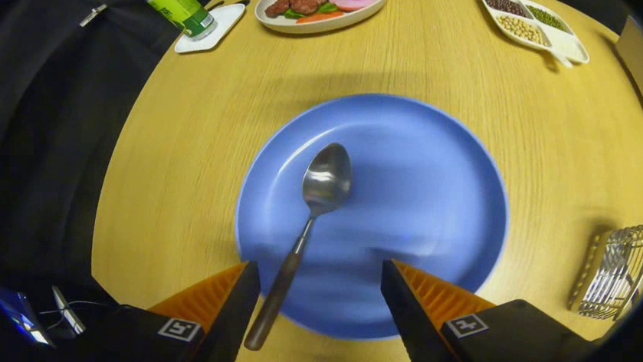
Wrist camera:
> Need depth of the spoon near [309, 223] from the camera. Give it in centimeters. Digits only.
19.0
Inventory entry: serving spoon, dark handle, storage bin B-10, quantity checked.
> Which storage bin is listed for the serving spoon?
The serving spoon is listed in storage bin B-10.
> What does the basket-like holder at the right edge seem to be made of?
It seems to be made of shiny metal.
> In this picture, how far from the camera is the spot at [174, 271] in centimeters? Digits only.
22.5
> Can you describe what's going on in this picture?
A gripper is held over a wooden-looking table, with a spoon resting on a big round plate in front of it. Around the plate are a dish of food, a sectioned dish of what look like beans or grains, a green container on a coaster, and a metal holder. Dark fabric covers the area to the left of the table.
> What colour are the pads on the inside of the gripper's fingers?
Orange
